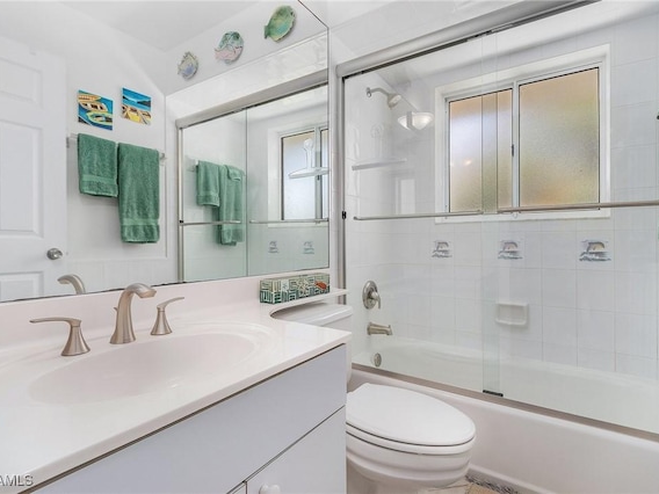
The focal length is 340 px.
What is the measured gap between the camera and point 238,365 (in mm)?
636

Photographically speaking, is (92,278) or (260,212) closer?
(92,278)

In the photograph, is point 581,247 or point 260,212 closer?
point 260,212

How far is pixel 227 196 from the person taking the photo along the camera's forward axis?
1.28 meters

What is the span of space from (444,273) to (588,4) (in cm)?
141

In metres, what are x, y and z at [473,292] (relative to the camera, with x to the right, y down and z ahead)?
(0.85, 0.27, 2.02)

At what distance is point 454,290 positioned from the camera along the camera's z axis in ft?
6.84

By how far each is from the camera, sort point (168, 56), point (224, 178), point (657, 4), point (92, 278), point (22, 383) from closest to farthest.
1. point (22, 383)
2. point (92, 278)
3. point (168, 56)
4. point (224, 178)
5. point (657, 4)

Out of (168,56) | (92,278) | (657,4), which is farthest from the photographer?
(657,4)

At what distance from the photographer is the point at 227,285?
1.20m

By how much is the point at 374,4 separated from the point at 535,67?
0.96 meters

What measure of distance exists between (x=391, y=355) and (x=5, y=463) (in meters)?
1.85

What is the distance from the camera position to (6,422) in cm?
42

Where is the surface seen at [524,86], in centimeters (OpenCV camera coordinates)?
(110, -91, 193)

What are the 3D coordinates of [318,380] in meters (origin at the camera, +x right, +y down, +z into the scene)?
(-0.03, 0.30, 0.77)

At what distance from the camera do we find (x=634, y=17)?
1.67 metres

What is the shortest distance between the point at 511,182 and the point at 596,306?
0.80 m

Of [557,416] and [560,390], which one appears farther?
[560,390]

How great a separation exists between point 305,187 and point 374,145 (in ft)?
2.00

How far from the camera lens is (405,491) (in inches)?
45.5

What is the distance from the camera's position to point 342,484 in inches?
34.2

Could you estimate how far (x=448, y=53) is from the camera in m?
1.76

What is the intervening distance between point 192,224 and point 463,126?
5.24 feet
